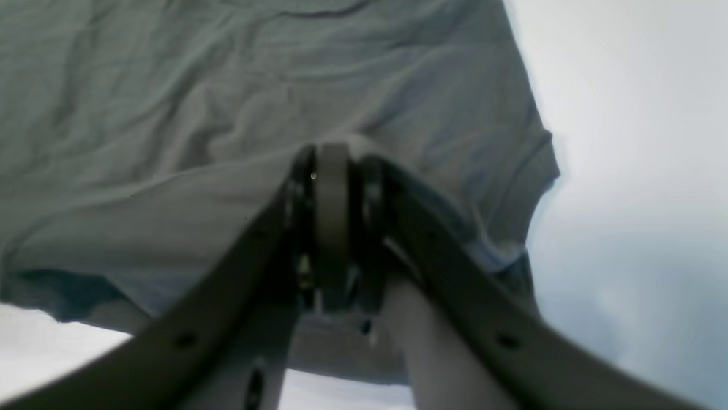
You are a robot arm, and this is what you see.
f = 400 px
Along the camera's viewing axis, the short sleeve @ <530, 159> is 22 cm out.
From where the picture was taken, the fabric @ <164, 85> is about 27 cm away.
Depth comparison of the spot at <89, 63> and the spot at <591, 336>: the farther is the spot at <89, 63>.
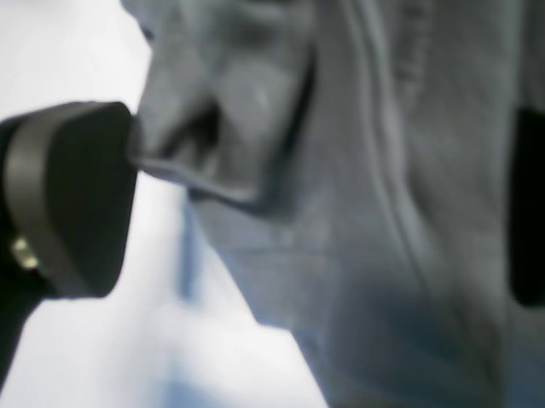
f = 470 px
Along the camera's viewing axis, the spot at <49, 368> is 16 cm out.
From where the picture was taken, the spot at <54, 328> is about 16 cm away.
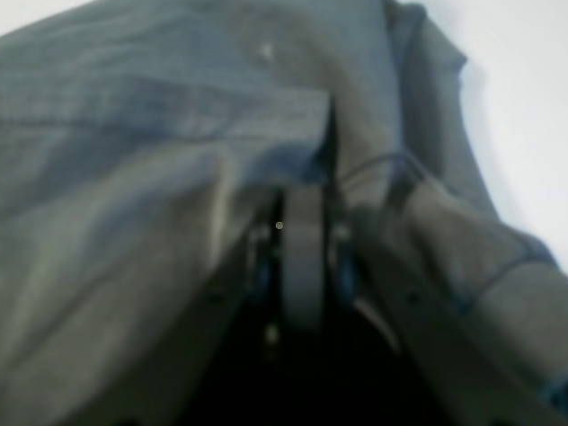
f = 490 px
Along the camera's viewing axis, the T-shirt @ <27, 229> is 16 cm out.
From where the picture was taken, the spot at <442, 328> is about 8 cm away.
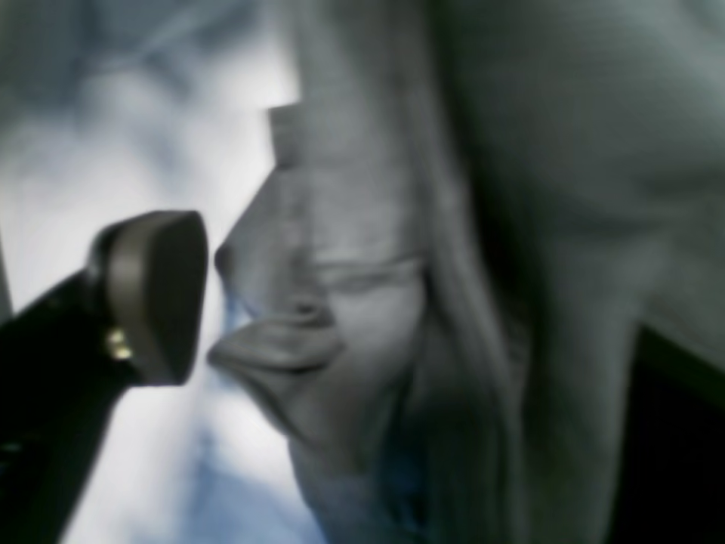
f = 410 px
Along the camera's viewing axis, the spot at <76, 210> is 11 cm out.
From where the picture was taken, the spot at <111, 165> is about 11 cm away.
